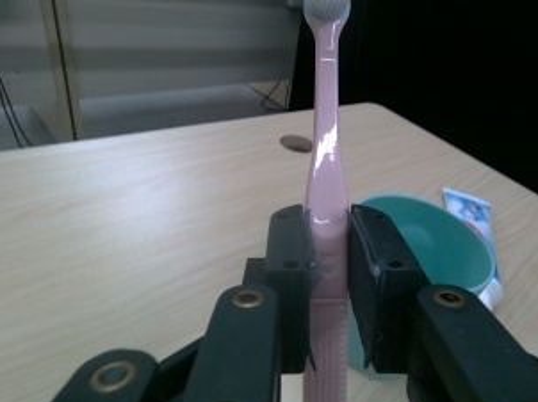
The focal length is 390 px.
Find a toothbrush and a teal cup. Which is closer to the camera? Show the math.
Toothbrush: at (323, 322), depth ≈ 9.9 cm
Teal cup: at (449, 248), depth ≈ 25.7 cm
Comparison: 9.9 < 25.7
Closer to the camera: toothbrush
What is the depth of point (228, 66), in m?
1.582
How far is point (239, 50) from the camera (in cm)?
157.0
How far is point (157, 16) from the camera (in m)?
1.295
